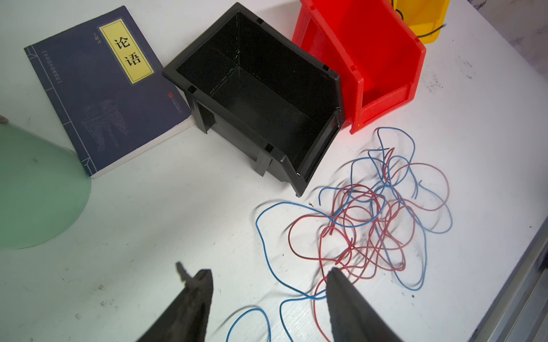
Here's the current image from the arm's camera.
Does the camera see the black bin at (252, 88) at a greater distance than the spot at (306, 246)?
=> Yep
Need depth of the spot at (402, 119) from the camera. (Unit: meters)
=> 0.310 meters
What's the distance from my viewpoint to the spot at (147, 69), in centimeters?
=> 24.9 centimeters
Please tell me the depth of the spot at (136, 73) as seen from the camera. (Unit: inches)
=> 9.7 inches
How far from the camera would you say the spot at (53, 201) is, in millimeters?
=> 163 millimeters
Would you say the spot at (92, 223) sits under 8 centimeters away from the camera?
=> Nope
